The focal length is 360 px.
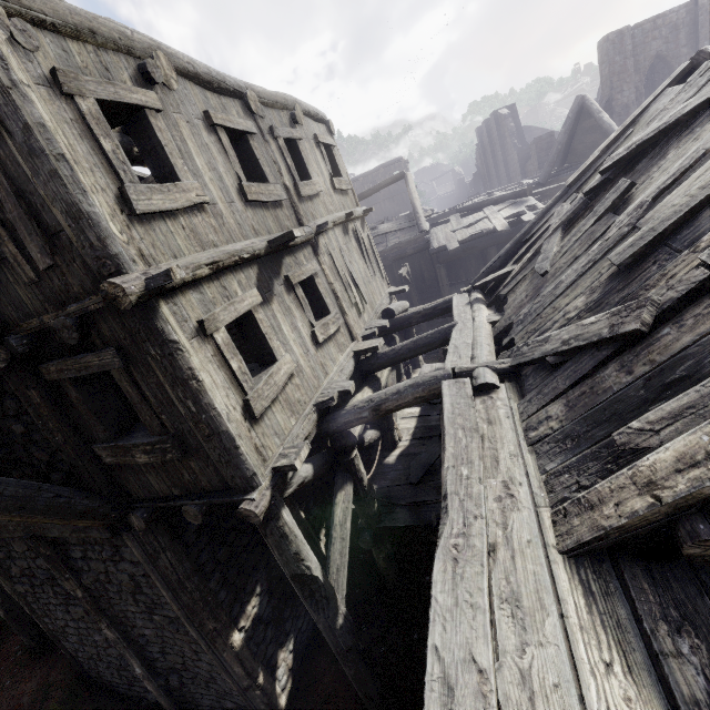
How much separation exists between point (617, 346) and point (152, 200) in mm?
5121

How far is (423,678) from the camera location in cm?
650

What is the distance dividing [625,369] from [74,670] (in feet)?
43.6

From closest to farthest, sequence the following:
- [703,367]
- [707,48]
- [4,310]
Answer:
[703,367]
[4,310]
[707,48]

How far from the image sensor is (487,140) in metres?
36.7

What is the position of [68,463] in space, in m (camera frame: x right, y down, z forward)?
(-3.93, 1.48, 4.87)

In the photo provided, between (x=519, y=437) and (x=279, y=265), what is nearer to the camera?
(x=519, y=437)

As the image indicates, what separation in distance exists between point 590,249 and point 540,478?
367cm

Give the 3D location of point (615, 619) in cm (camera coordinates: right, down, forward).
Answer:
(156, 159, 213)

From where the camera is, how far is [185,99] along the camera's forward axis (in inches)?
207

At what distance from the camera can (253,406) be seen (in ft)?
15.3

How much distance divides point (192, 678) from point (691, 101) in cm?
1264

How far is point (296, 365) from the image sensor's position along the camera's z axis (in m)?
5.85

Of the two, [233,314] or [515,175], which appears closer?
[233,314]

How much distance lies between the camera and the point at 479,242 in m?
15.4

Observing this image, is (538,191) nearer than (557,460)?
No

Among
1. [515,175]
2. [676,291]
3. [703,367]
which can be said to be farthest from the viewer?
[515,175]

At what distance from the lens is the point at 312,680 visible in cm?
707

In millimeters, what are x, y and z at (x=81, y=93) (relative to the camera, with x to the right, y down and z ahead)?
(-2841, -2714, 3688)

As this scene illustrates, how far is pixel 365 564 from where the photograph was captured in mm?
8883

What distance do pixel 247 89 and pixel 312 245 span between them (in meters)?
3.08

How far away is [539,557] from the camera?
2592 mm

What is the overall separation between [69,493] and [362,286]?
746cm
